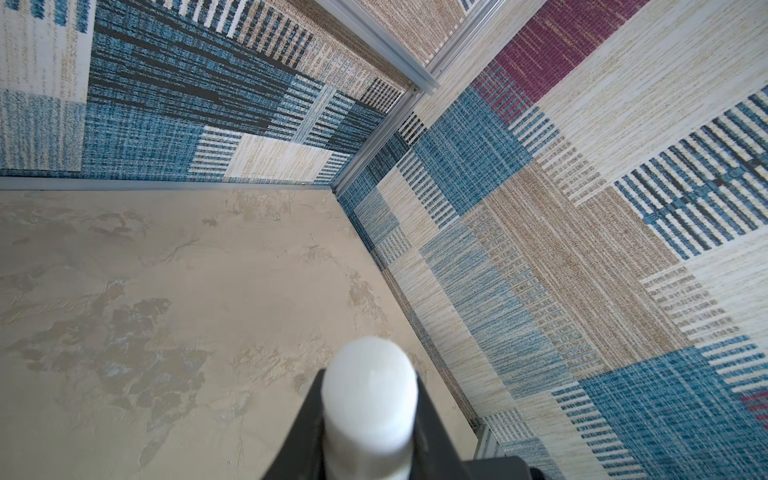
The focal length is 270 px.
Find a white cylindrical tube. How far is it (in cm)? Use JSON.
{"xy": [369, 392], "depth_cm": 6.5}
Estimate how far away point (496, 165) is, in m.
0.601
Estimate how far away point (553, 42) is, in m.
0.520
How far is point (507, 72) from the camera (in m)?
0.569
